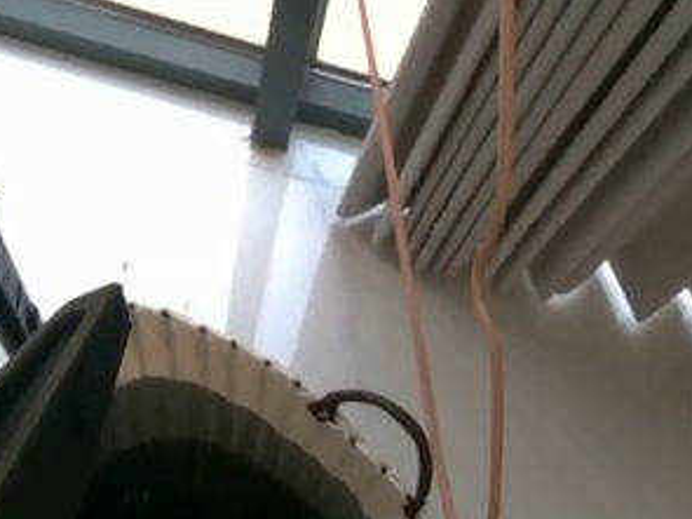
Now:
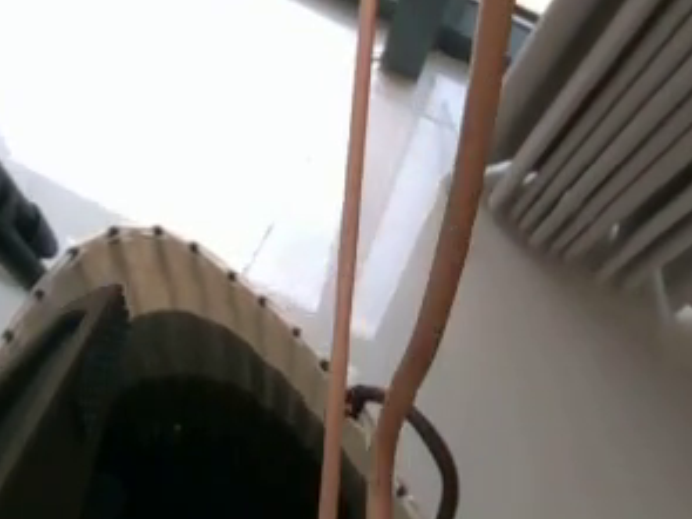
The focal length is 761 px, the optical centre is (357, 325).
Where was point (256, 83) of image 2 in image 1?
[151, 177]
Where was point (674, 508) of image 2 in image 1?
[588, 466]
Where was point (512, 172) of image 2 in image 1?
[388, 211]
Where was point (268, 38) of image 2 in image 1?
[153, 137]
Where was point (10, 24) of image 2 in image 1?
out of view
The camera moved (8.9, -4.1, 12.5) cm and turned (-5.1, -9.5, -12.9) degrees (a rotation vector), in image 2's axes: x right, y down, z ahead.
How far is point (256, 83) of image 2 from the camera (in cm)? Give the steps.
Same point in image 1: (151, 177)
Lens distortion: small
Without the rotation = (151, 177) rotated by (5.1, 9.5, 12.9) degrees = (323, 82)
Disparity in x = 323 - 256 = 67 px
Pixels from centre = 323 - 357 = -34 px
Depth = (focal length · move right - pixels from centre · move ahead) / disparity = (761 · 8.9 - (-34) · 12.5) / 67 = (6772.9 - (-425)) / 67 = 7197.9 / 67 = 107.4 cm
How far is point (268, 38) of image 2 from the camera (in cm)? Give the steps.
Same point in image 1: (153, 137)
Lens distortion: small
Without the rotation = (153, 137) rotated by (5.1, 9.5, 12.9) degrees = (333, 42)
Disparity in x = 333 - 268 = 65 px
Pixels from centre = 333 - 357 = -24 px
Depth = (focal length · move right - pixels from centre · move ahead) / disparity = (761 · 8.9 - (-24) · 12.5) / 65 = (6772.9 - (-300)) / 65 = 7072.9 / 65 = 108.8 cm
